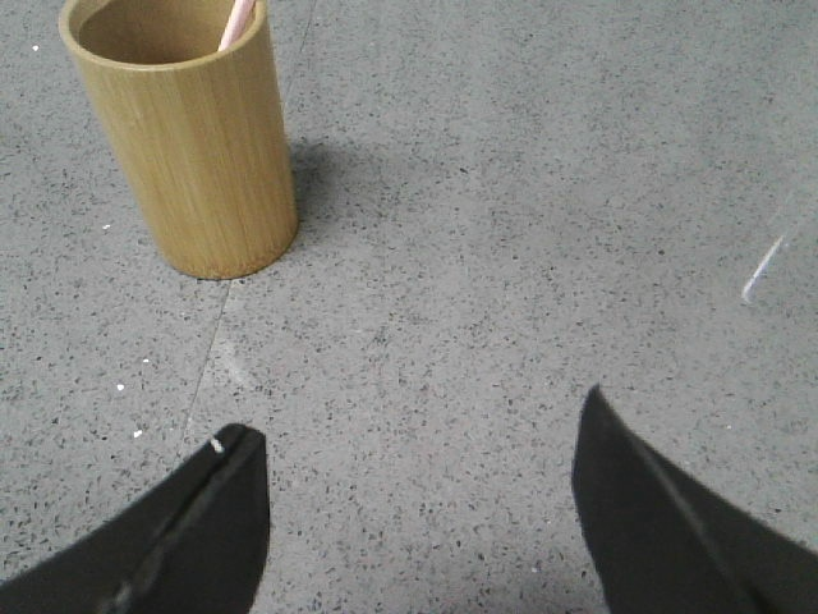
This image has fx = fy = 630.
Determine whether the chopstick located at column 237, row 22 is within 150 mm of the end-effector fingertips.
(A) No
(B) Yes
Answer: A
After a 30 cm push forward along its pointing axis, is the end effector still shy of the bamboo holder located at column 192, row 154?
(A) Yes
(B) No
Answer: B
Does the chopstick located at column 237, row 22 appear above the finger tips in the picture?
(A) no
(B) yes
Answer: B
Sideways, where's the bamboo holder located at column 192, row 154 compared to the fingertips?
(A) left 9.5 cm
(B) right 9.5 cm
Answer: A
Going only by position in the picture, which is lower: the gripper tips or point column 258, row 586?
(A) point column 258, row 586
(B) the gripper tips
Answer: A
